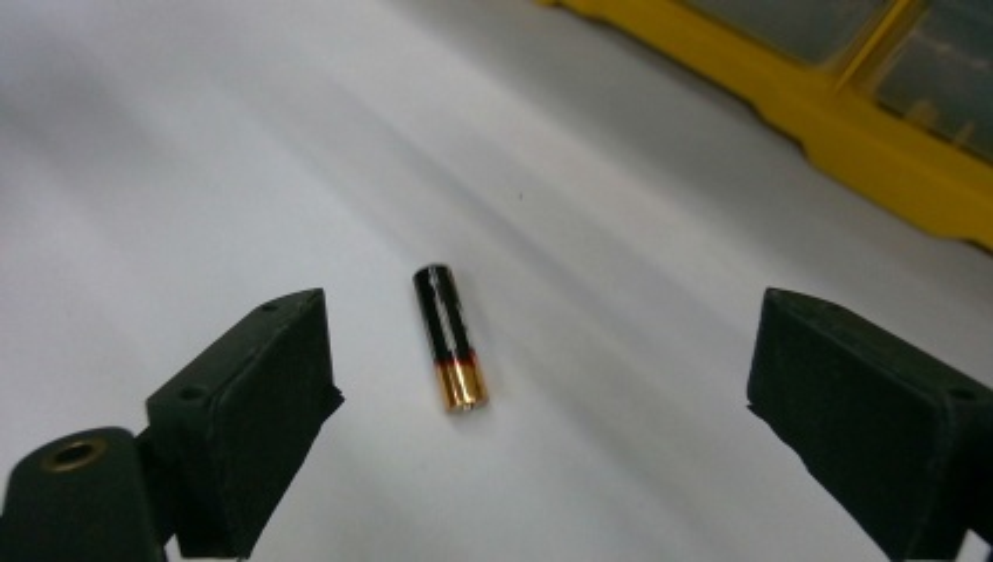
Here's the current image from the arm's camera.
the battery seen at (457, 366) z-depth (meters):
0.16
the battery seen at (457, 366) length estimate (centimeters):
5
